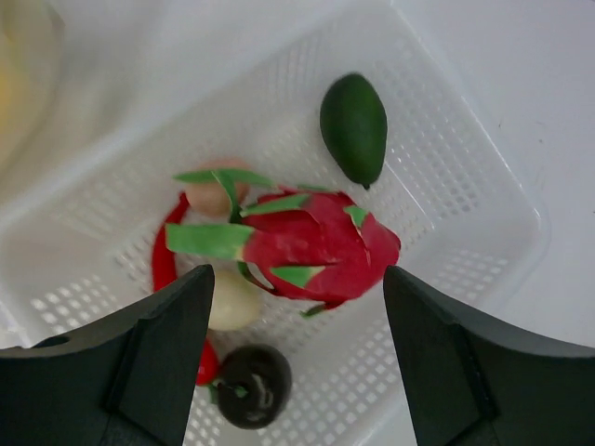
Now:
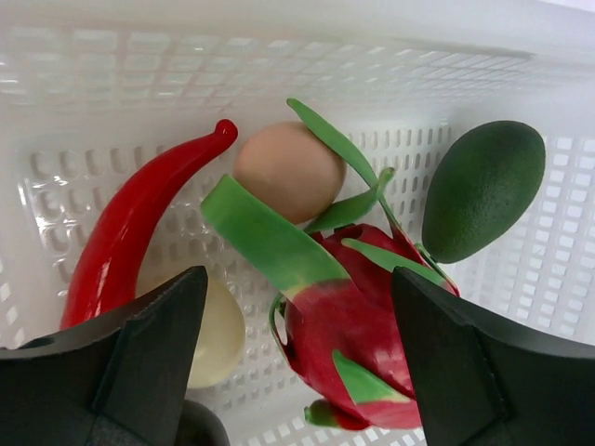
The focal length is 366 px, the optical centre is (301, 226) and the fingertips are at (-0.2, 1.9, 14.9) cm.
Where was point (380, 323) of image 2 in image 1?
[281, 240]
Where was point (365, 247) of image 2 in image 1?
[255, 209]
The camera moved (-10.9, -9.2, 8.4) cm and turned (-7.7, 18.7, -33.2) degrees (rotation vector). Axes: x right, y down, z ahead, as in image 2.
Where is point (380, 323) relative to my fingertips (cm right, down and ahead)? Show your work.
Match in image 1: (281, 240)
Lens distortion: small
Corrected for the turn = (281, 240) rotated by (7.7, -18.7, 33.2) degrees = (171, 142)
Disparity in x = 171 - 380 = -209 px
Pixels from centre = 171 - 301 = -130 px
Depth = (focal length · move right - pixels from centre · move ahead) / disparity = (366 · (-10.9) - (-130) · 8.4) / (-209) = (-3989.4 - (-1092)) / (-209) = -2897.4 / (-209) = 13.9 cm
Right of the camera = (x - centre x) · depth / focal length = (380 - 301) · 13.9 / 366 = 3.0 cm
Down from the camera = (y - centre y) · depth / focal length = (323 - 226) · 13.9 / 366 = 3.7 cm
From the fingertips = (right, down, depth) - fingertips = (3.0, 3.7, 13.9) - (-0.2, 1.9, 14.9) = (3.2, 1.8, -1.0) cm
If I closed now, would that point be between the fingertips? maybe
